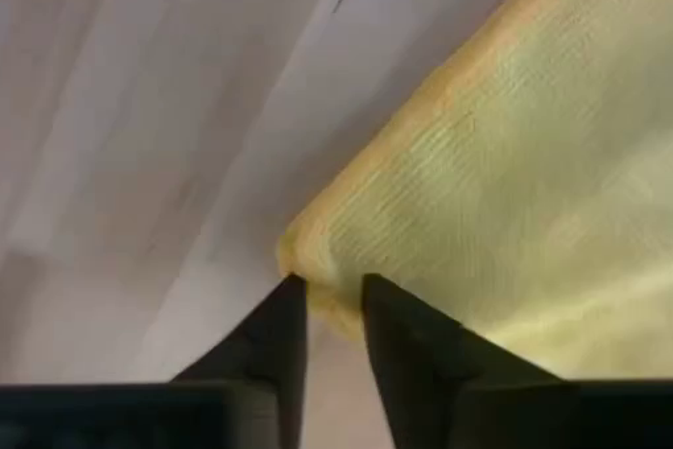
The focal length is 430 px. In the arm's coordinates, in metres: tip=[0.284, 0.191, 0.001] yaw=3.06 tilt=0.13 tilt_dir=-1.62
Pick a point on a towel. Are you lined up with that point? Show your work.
Towel: pixel (296, 262)
Spot straight below the gripper: (345, 281)
Error right in the image ≈ -0.013 m
Error up in the image ≈ 0.006 m
Image right, in the arm's axes = (cos(yaw), sin(yaw)) = (cos(3.06), sin(3.06)) = (-0.997, 0.082)
Image up, in the arm's axes = (-sin(yaw), cos(yaw)) = (-0.082, -0.997)
Move = error right × image right + error up × image up = -0.013 × (-0.997, 0.082) + 0.006 × (-0.082, -0.997) = (0.012, -0.007) m
New position = tip + move = (0.284, 0.191) + (0.012, -0.007) = (0.296, 0.184) m
Distance to move = √(0.012² + (-0.007)²) = 0.014 m
Lined up (within 0.02 m)? 0.014 < 0.02, so yes
